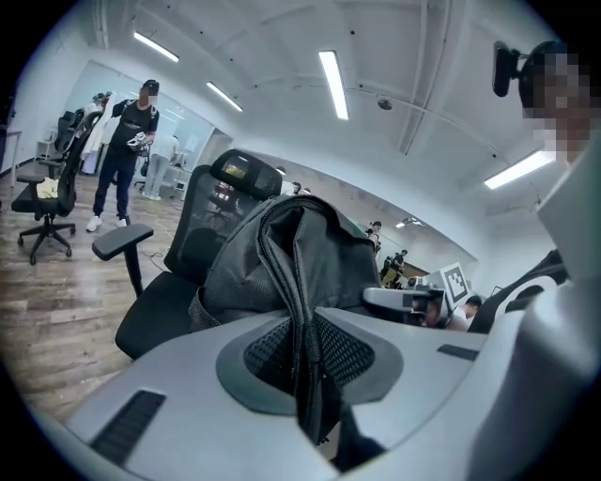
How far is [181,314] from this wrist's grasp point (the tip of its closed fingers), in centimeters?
63.5

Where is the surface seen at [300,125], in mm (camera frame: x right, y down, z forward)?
(-58, -3012, 3125)

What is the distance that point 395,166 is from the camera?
8.435ft

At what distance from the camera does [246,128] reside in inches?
148.38

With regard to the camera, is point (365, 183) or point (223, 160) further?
point (365, 183)

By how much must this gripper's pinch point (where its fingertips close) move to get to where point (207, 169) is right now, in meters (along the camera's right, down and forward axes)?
(-0.458, -0.388, 0.448)

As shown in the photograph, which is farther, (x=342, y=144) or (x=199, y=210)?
(x=342, y=144)

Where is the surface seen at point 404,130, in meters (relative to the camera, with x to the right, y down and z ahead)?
(1.905, -2.062, 1.909)

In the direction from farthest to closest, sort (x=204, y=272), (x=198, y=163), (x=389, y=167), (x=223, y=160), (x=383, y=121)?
(x=198, y=163), (x=389, y=167), (x=383, y=121), (x=204, y=272), (x=223, y=160)

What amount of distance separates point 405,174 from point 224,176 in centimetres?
343.4

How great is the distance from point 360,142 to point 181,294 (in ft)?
12.511

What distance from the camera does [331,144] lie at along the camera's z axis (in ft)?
9.737

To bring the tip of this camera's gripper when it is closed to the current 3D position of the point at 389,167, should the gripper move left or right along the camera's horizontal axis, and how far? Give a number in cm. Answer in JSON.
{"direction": "right", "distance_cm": 189.3}

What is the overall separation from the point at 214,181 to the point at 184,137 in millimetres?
4578

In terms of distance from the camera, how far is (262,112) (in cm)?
341.1

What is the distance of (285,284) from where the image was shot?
9.4 cm

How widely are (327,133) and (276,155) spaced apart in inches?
57.51

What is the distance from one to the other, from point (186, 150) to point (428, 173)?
20.611 ft

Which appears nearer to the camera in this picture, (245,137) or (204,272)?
(204,272)

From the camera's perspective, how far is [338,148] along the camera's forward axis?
293.9 cm

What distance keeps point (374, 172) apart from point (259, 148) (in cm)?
325.8

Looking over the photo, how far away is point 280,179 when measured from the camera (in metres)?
0.657

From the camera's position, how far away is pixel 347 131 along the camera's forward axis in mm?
2754

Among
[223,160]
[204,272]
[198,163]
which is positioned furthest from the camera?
[198,163]

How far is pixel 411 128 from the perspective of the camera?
5.751 ft

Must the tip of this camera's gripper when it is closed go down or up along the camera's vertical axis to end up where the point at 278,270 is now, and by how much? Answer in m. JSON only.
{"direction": "up", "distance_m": 0.033}

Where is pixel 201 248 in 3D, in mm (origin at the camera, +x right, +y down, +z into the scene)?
(-499, 41, 617)
